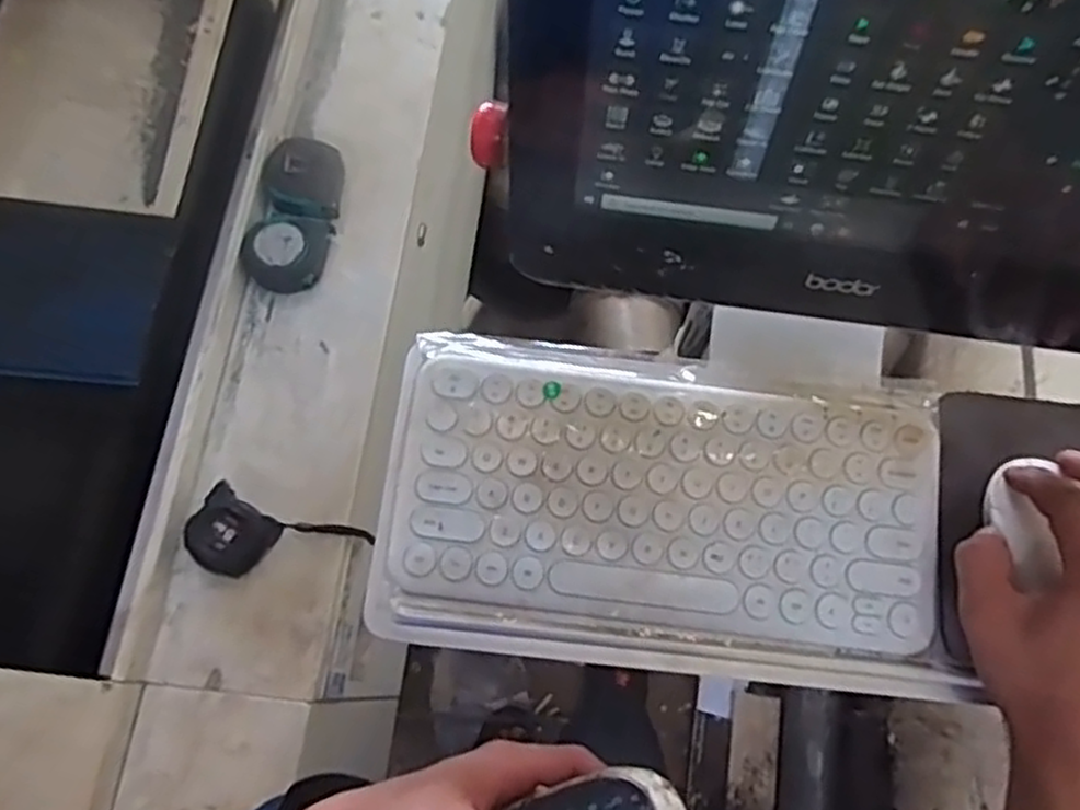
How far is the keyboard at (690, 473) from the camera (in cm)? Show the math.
Endpoints: (388, 466), (936, 511)
True size ≈ 29.5 cm
Size in the image = √((936 − 388)² + (511 − 466)²) = 550 px
Focal length ≈ 850 px
Distance = focal length × true size / size in the image = 850 × 29.5 / 550 = 45.6 cm
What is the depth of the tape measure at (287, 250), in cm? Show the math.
Endpoints: (239, 254), (328, 254)
True size ≈ 8.8 cm
Size in the image = 328 − 239 = 89 px
Distance = focal length × true size / size in the image = 850 × 8.8 / 89 = 84.0 cm
